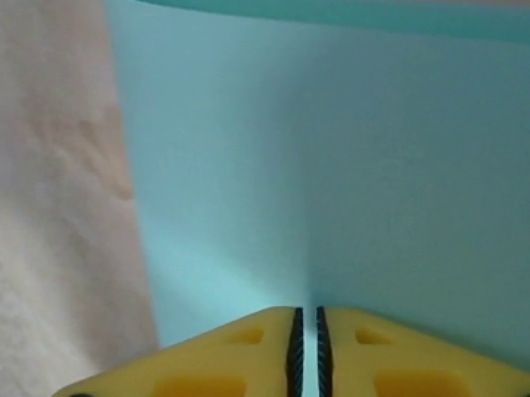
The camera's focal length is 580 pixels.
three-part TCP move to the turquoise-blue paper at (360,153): 0.7cm right, 3.1cm up, 0.5cm forward
